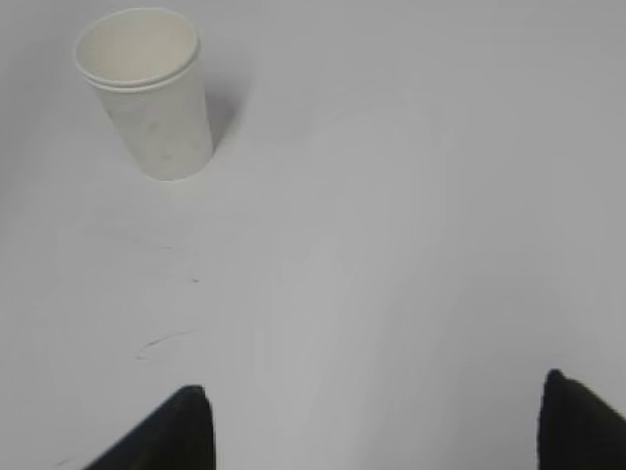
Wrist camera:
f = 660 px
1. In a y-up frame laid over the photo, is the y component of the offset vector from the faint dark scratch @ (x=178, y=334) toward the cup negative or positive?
Positive
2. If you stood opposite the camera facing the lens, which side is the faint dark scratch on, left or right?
Right
